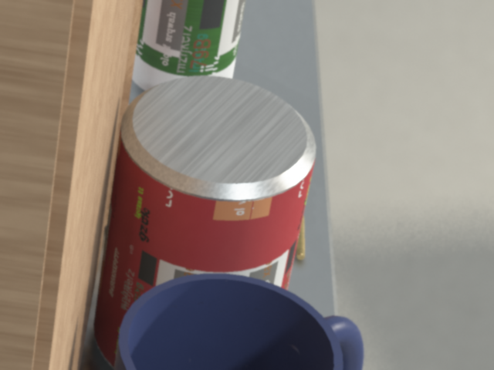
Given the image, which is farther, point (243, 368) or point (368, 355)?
point (368, 355)

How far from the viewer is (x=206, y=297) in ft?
2.350

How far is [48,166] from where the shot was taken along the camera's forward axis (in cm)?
47.6

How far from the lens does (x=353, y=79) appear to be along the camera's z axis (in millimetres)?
2495

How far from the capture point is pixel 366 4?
103.36 inches

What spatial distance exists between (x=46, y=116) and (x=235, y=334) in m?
0.272

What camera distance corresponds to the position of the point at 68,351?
65.3 cm

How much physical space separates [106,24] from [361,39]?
2.021m

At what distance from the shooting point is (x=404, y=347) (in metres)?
2.140

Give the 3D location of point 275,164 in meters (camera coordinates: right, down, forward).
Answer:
(0.011, -0.008, 0.773)

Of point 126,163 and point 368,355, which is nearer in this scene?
point 126,163

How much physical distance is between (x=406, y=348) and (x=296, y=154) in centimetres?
137.8

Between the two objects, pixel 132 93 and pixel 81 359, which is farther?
pixel 132 93

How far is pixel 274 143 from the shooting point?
78.2 cm

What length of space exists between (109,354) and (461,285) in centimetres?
142.9

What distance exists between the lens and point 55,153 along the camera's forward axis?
0.474 meters

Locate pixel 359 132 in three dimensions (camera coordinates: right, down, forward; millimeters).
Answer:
(129, -60, 2413)
